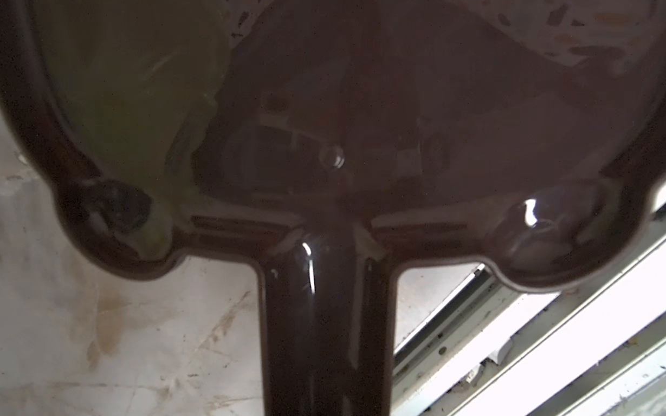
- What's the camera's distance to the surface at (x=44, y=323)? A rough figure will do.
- 6 in.
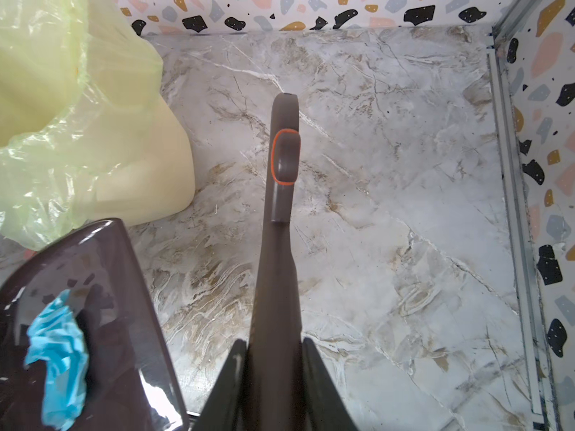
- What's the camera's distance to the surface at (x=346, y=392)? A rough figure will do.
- 14 in.
